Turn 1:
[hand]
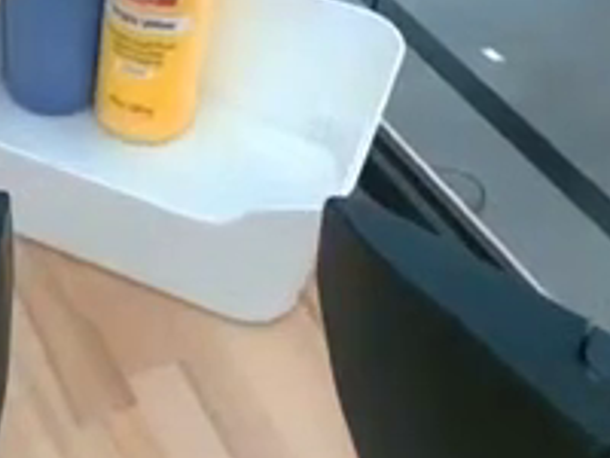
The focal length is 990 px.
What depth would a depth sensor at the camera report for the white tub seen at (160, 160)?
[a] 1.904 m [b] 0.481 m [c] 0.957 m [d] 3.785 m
b
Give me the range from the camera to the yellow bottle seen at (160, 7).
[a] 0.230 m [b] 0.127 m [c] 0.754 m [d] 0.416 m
d
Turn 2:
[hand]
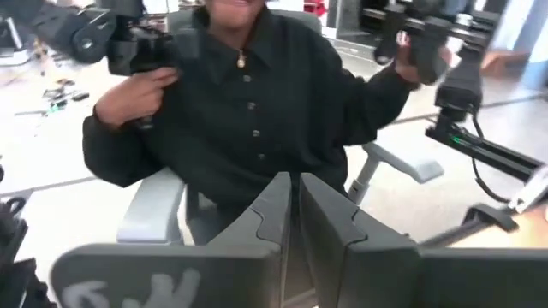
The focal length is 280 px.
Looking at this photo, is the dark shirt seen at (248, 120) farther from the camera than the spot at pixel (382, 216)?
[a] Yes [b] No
b
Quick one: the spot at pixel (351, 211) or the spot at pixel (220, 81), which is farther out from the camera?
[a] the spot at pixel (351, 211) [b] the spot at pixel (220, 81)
b
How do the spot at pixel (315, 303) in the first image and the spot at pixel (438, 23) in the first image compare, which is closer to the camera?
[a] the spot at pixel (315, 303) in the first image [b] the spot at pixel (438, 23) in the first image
a
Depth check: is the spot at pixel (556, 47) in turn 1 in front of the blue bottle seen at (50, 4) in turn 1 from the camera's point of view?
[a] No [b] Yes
a
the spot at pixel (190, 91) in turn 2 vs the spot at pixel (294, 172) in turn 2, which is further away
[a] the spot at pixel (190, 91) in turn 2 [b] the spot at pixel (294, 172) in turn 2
b
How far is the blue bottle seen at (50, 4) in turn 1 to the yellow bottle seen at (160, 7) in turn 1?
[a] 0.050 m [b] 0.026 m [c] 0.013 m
a
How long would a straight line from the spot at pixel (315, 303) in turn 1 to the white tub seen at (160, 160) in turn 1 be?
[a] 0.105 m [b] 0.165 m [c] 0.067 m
a
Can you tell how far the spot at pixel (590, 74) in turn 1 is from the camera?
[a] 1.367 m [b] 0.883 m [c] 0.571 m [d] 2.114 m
d
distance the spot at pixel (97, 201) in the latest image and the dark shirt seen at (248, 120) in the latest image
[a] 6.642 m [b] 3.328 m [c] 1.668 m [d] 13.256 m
c
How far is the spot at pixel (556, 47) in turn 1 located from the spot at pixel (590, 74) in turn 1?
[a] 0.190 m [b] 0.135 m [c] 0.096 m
c
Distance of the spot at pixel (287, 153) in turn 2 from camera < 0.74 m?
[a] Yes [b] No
a
